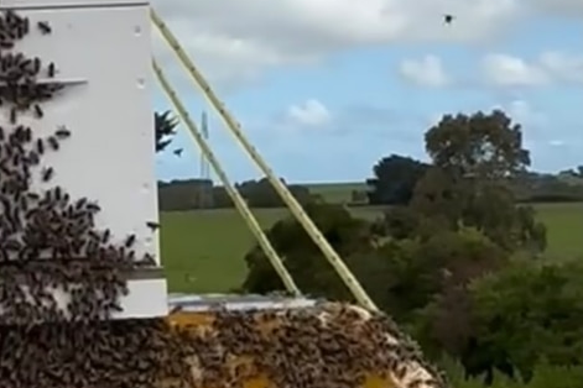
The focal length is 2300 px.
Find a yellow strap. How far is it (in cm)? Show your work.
Pixel: (266, 171)
Edges: (150, 10), (373, 309)
Span in the image = √((373 − 150)² + (309 − 10)²) = 373 px
Actual span ≈ 37.5 cm
Depth = focal length × actual span ÷ span in the image = 2300 × 37.5 ÷ 373 = 231.2 cm
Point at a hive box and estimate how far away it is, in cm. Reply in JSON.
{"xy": [84, 98], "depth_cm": 211.1}
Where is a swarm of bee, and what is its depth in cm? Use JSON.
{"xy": [72, 350], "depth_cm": 209.6}
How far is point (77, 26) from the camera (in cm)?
210.9
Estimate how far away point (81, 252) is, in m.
2.10
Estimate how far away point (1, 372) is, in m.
2.08
